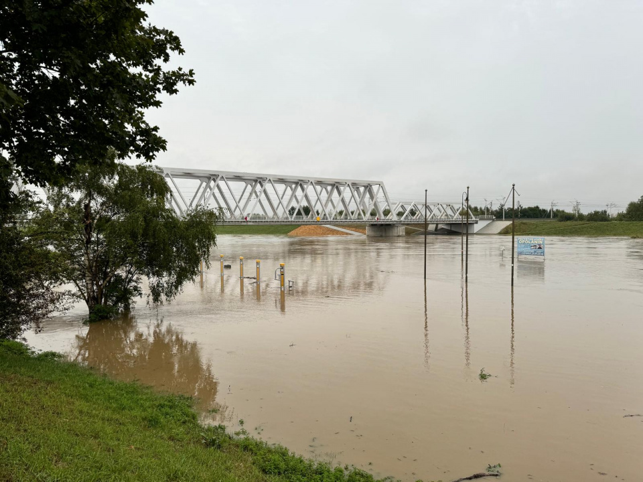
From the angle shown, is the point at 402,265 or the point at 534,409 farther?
the point at 402,265

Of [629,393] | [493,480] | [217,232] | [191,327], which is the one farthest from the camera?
[217,232]

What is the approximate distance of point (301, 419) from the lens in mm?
8664

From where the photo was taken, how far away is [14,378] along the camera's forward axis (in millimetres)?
7961

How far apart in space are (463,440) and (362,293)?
16.3m

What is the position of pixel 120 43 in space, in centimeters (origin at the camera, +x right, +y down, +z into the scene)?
(-334, -329, 754)

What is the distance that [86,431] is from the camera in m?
6.36

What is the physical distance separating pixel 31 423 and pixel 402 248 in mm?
59271

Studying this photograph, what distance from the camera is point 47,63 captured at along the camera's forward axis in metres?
7.61

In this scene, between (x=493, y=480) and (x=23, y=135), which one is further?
(x=23, y=135)

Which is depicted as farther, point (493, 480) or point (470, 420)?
point (470, 420)

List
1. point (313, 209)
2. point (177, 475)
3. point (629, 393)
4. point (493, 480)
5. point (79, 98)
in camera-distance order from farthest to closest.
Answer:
1. point (313, 209)
2. point (629, 393)
3. point (79, 98)
4. point (493, 480)
5. point (177, 475)

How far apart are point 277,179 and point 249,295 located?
166ft

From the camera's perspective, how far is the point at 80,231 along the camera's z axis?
54.1ft

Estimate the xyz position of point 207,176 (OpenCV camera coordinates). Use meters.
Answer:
(-16.04, -9.08, 63.56)

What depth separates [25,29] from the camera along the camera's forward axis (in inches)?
283

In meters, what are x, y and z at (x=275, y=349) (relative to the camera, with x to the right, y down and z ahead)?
(-1.36, 3.22, 13.41)

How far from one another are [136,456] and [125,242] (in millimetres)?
11776

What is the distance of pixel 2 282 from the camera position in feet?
38.9

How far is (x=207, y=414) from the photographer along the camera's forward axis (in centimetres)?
877

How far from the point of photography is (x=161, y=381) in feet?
35.5

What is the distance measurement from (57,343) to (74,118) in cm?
912

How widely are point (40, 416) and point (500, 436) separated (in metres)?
7.38
